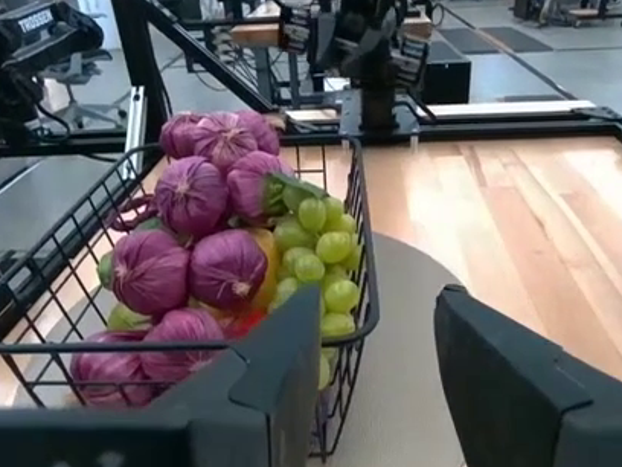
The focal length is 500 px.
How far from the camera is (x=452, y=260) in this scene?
48.9 cm

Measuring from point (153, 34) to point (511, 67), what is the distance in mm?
4049

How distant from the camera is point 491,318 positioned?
0.085 metres

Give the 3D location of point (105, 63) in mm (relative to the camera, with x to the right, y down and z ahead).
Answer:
(-1485, -1237, 3626)

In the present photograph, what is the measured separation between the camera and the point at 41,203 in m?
2.698

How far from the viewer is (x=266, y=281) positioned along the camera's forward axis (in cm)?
31.2

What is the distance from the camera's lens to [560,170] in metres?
0.651

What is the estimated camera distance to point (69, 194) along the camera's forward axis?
277.6 cm

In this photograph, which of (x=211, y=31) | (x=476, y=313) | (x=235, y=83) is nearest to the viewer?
(x=476, y=313)

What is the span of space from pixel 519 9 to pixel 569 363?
6.584m

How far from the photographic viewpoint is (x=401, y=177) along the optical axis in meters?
0.664

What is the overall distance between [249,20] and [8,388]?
1.960 meters

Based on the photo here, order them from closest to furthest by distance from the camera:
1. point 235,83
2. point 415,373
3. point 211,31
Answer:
1. point 415,373
2. point 235,83
3. point 211,31

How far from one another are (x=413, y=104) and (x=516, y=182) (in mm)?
247

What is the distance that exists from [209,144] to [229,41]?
72.65 inches

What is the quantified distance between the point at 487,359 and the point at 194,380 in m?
0.043

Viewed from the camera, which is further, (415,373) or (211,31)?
(211,31)

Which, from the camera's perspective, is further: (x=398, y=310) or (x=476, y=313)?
(x=398, y=310)

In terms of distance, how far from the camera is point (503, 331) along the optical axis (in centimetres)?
7.9

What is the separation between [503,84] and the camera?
3.717 m

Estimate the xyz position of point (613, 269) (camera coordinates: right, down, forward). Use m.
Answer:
(0.285, 0.034, 0.452)

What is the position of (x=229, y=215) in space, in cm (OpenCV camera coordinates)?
(-5.4, -1.2, 33.1)

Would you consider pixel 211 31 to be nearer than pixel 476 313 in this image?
No
